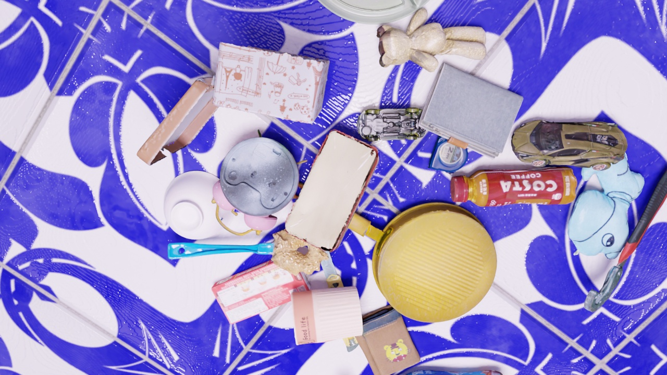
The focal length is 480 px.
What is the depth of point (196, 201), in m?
0.73
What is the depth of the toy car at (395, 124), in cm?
72.0
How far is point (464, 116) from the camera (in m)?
0.69
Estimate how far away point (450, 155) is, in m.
0.72
